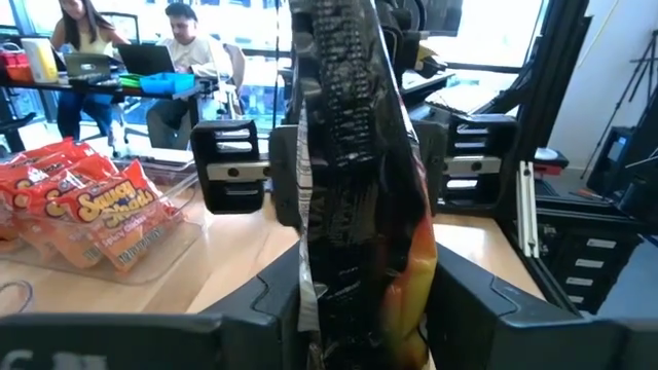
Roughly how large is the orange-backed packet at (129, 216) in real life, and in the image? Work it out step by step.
Actual span: about 10.2 cm
Opposite edges: (98, 182), (153, 243)
Span in the image = sqrt((153 - 98)^2 + (243 - 182)^2) = 82 px
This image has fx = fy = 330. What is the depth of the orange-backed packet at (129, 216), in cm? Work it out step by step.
Depth = focal length * actual span / span in the image = 330 * 10.2 / 82 = 41.0 cm
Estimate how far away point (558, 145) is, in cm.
296.7
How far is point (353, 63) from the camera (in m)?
0.070
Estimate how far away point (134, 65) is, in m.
1.929
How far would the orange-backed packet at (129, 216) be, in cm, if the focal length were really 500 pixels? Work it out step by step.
Depth = focal length * actual span / span in the image = 500 * 10.2 / 82 = 62.2 cm
